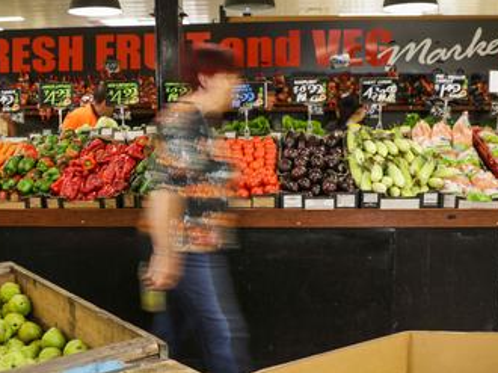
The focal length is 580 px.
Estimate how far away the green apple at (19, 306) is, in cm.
225.4
